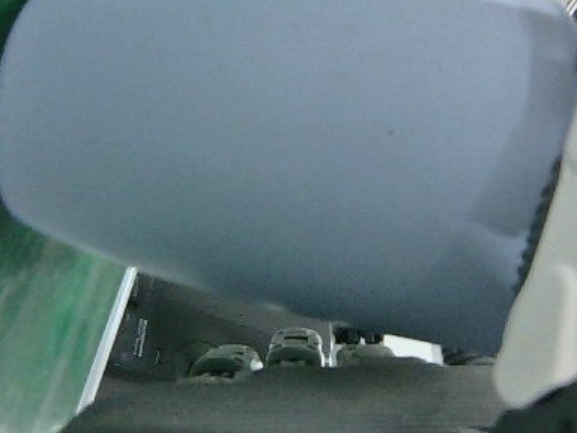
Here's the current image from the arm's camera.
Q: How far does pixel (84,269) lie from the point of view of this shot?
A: 21.3 centimetres
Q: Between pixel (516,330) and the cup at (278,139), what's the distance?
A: 4.7 centimetres
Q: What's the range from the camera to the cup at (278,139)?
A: 10.7 centimetres
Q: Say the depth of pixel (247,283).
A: 12.4 centimetres
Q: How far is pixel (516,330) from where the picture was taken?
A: 7.7 centimetres
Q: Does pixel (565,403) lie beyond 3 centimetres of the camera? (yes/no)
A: yes
